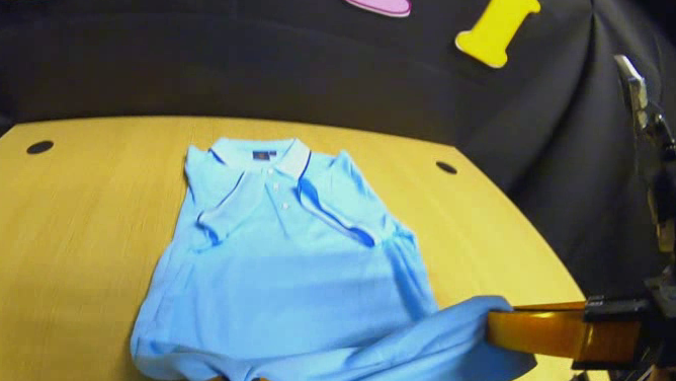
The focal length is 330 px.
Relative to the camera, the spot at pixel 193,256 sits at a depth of 30 centimeters.
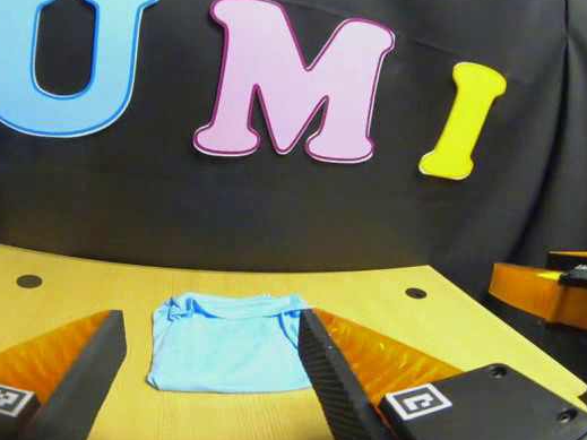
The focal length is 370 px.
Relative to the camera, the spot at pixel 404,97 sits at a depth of 66 centimeters.
